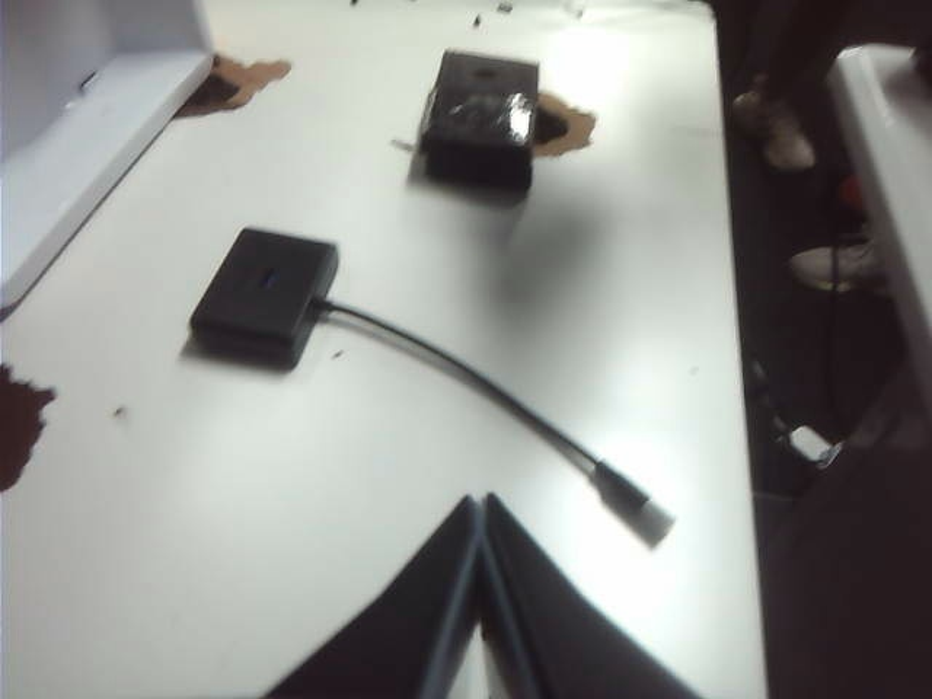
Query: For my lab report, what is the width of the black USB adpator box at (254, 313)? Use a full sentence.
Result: A grasp on the black USB adpator box at (254, 313) requires a jaw opening of about 5.3 cm.
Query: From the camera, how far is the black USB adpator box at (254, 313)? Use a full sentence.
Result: The distance between the lens and the black USB adpator box at (254, 313) is 31.4 cm.
